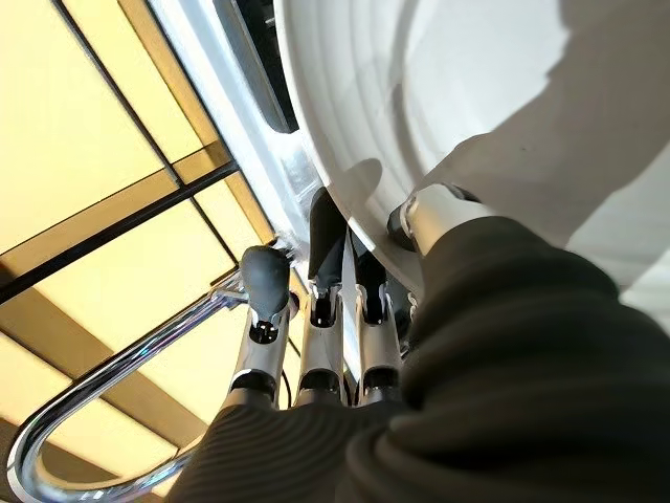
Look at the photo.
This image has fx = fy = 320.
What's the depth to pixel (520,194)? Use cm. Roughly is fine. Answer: 13 centimetres
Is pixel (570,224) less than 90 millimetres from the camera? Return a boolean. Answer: false
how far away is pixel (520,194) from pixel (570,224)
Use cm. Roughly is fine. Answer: 2 centimetres
